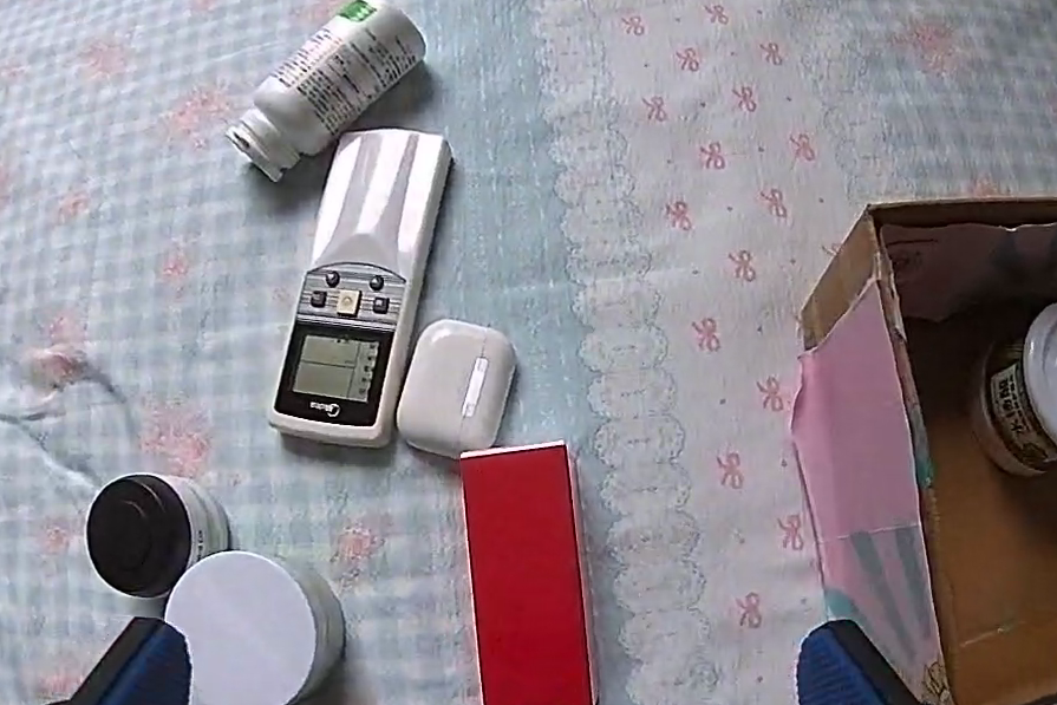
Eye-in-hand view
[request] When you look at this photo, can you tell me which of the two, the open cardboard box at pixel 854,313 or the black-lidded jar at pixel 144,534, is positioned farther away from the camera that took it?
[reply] black-lidded jar
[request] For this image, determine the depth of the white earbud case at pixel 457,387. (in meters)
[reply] 0.307
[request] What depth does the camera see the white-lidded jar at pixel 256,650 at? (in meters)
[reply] 0.270
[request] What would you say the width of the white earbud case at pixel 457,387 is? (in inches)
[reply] 1.7
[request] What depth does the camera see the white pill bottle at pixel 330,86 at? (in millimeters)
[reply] 323
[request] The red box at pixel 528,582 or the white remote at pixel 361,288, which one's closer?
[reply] red box
